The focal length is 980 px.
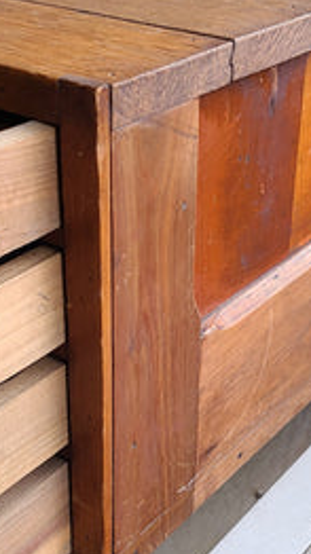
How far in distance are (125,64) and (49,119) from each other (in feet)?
0.17

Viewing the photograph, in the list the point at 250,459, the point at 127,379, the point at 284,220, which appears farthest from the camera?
the point at 250,459

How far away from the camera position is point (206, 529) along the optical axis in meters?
0.80

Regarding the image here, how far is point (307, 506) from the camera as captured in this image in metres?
0.88

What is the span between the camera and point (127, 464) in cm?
61

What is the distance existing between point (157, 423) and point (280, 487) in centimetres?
33

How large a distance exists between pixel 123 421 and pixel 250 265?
156 millimetres

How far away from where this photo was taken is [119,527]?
2.05ft

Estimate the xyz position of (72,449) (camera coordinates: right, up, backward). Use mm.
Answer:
(-51, -106, -596)

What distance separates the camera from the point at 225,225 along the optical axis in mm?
634

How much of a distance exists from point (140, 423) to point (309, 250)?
0.21 metres

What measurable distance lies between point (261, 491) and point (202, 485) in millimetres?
198

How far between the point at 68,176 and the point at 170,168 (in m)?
0.07

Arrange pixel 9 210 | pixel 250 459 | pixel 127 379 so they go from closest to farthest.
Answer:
1. pixel 9 210
2. pixel 127 379
3. pixel 250 459

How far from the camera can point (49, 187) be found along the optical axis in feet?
1.67

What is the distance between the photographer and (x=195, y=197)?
581mm

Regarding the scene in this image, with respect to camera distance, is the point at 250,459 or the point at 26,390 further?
the point at 250,459

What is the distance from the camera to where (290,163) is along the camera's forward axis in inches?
26.8

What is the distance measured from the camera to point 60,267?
534 millimetres

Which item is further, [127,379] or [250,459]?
[250,459]

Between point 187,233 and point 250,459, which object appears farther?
point 250,459

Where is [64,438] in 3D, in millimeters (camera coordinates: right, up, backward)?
(-55, -98, -590)

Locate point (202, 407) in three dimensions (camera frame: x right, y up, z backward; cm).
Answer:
(3, -9, -66)
